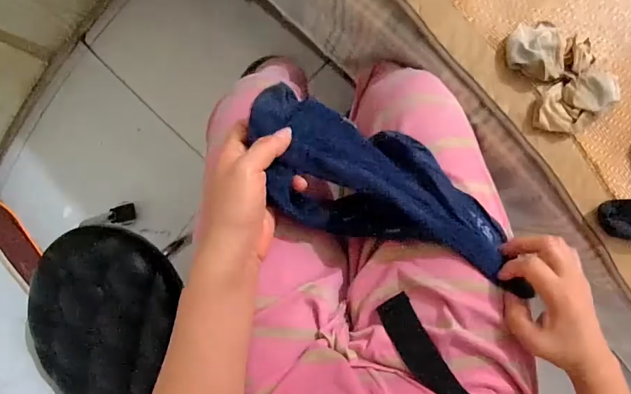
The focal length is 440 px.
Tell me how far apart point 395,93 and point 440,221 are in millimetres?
149

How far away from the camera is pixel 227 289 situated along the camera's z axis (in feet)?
1.076

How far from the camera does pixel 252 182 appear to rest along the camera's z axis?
1.108 ft

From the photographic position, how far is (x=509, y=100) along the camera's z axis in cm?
44.0

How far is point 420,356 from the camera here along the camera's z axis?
0.367 metres

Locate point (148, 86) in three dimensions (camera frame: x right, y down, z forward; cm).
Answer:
(-40.2, -26.8, 96.8)

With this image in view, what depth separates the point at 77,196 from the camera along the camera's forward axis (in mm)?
930

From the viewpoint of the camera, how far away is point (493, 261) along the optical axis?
0.376 meters

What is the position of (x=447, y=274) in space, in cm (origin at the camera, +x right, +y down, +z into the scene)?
(11.7, 6.9, 37.2)

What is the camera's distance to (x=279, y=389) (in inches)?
14.23

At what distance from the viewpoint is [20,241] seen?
0.864 metres

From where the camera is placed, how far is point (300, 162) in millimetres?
380

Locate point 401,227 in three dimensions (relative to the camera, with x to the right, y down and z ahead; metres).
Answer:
(0.077, 0.027, 0.388)
